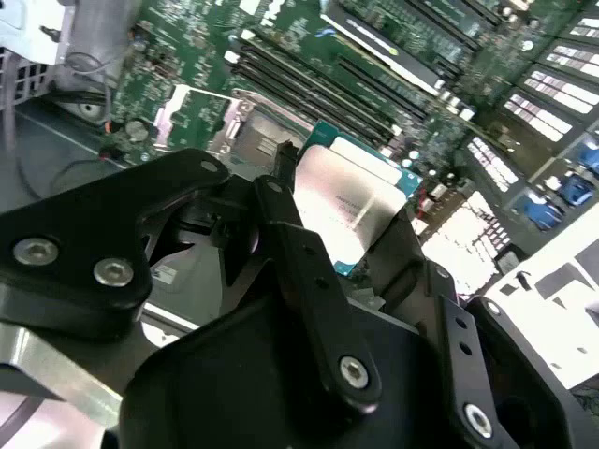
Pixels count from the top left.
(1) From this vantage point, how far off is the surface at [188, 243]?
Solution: 10.6 cm
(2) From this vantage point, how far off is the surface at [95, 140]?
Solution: 36.7 cm
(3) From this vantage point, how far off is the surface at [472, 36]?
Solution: 27.8 cm
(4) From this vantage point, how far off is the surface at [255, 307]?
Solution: 7.7 cm
